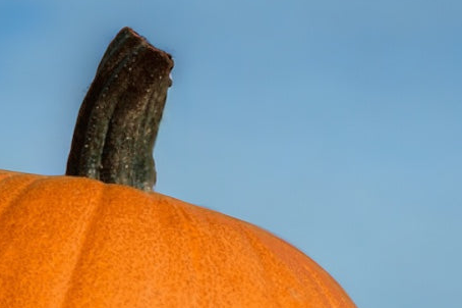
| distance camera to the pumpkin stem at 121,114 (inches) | 32 |
